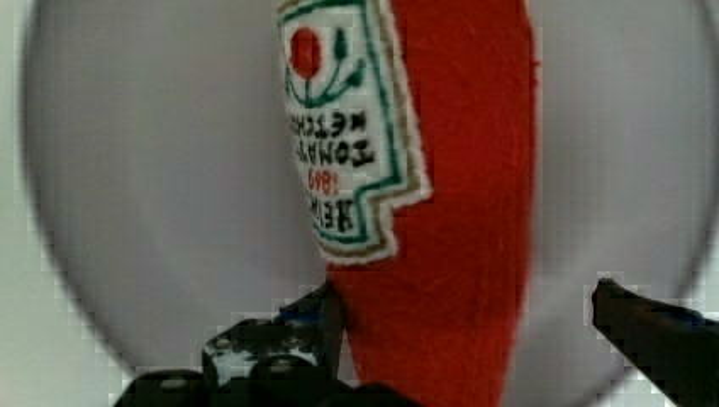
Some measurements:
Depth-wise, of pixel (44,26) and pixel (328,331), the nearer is pixel (328,331).
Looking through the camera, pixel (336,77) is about 12.7 cm away.
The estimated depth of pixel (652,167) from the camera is 17.6 cm.
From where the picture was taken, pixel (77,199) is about 16.4 cm away.
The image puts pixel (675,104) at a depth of 17.4 cm.
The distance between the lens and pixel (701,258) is 18.0 cm.
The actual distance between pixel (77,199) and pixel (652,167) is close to 18.7 cm.
